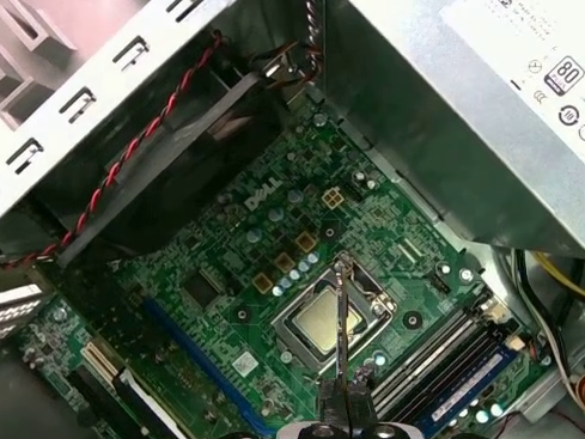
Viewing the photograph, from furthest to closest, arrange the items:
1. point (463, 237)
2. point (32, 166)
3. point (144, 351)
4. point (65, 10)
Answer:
point (65, 10)
point (463, 237)
point (144, 351)
point (32, 166)

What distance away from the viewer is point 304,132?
298 mm

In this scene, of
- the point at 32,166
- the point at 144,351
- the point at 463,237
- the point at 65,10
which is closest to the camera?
the point at 32,166

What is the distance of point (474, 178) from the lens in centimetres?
18.8

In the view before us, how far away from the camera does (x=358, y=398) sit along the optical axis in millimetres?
146

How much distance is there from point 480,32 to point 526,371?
0.224 meters

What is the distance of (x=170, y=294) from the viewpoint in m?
0.303

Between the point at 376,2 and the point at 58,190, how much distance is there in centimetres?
12.3

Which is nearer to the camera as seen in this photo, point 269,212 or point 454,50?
point 454,50

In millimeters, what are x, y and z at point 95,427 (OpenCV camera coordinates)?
(-124, 131, 304)

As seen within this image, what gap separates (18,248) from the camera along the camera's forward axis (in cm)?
17.1

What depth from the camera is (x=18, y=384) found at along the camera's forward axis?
0.962 ft

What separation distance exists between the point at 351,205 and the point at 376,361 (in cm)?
9.9

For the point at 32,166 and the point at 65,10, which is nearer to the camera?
the point at 32,166

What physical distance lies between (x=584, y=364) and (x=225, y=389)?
0.739 ft

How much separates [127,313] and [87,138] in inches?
5.65

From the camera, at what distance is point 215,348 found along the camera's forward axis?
0.301m

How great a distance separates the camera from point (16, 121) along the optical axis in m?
0.285

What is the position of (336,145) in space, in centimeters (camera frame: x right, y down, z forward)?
(2.8, -4.7, 29.6)

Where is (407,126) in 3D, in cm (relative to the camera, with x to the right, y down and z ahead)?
(5.1, -4.1, 20.7)

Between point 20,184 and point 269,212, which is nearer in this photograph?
point 20,184

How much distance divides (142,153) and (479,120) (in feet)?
0.362

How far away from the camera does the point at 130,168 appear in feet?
0.511
